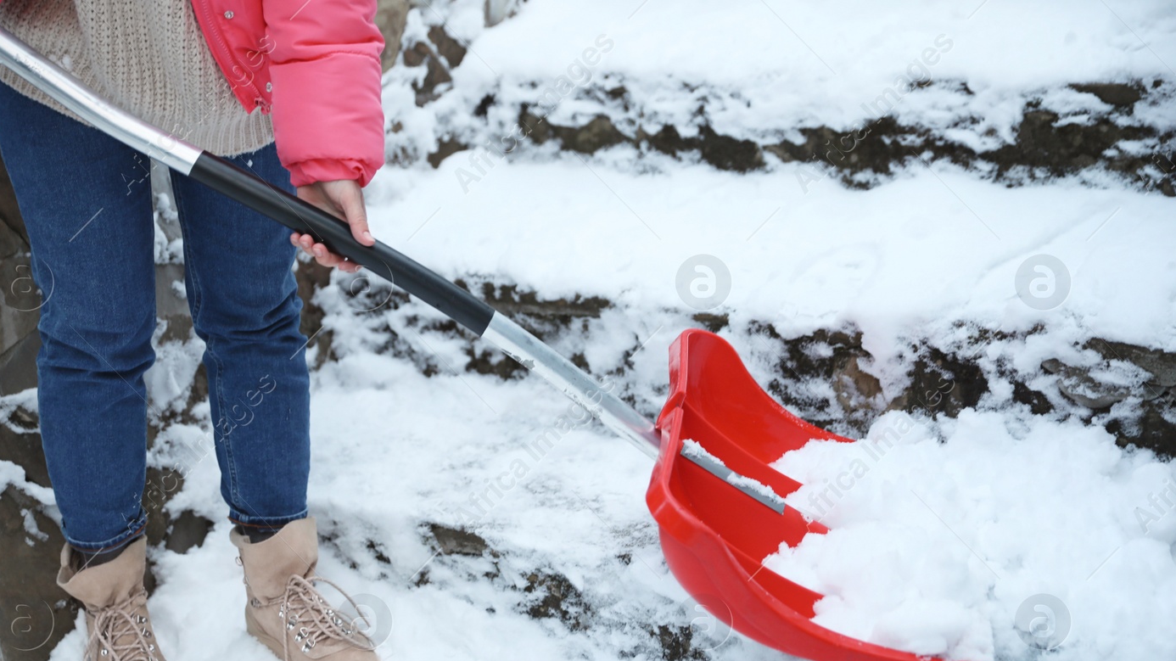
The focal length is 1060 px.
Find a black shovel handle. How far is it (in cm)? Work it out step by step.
Position in the image: (342, 240)
Opposite edges: (195, 159), (491, 319)
Span in pixels = √((491 − 195)² + (319 − 159)²) = 336 px
Real span ≈ 33.6 cm
Depth = focal length × real span ÷ span in pixels = 1060 × 33.6 ÷ 336 = 106.0 cm
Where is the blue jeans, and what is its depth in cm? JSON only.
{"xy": [122, 325], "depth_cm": 116.7}
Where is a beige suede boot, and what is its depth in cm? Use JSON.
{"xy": [124, 646], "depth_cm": 131.7}
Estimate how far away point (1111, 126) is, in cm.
143.9
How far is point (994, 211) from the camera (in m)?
1.486
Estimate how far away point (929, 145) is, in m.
1.546
